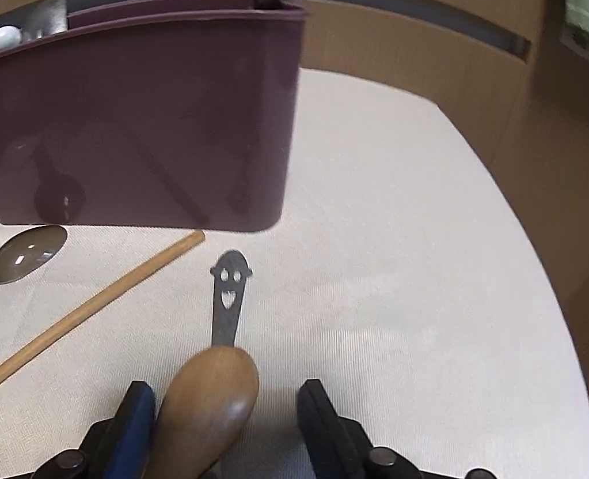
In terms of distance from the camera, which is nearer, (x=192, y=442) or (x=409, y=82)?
(x=192, y=442)

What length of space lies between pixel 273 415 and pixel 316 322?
0.043 meters

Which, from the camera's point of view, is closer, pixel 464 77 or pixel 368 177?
pixel 368 177

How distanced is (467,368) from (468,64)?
1.123 feet

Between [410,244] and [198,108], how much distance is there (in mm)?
125

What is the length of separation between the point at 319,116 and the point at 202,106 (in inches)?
6.58

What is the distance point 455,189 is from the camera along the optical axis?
0.232 meters

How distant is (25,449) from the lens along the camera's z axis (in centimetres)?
8.4

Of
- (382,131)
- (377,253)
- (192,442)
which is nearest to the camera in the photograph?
(192,442)

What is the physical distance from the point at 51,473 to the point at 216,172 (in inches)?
4.99

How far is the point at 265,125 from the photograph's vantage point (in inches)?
5.32

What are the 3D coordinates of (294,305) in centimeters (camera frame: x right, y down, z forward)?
(0.0, 2.7, 14.8)

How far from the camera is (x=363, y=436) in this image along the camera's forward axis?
0.270 ft

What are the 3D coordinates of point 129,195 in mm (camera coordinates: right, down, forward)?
(-77, -23, 155)

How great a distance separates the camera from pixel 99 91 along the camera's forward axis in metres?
0.116

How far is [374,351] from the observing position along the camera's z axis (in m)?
0.137

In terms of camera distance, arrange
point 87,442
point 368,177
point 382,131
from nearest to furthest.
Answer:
point 87,442
point 368,177
point 382,131

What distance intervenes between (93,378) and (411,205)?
0.192 meters

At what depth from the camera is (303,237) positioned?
0.177 metres

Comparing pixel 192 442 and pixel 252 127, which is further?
pixel 252 127

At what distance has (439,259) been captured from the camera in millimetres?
180

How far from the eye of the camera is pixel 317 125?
0.869ft

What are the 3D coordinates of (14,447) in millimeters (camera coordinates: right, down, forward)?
(-102, 75, 83)
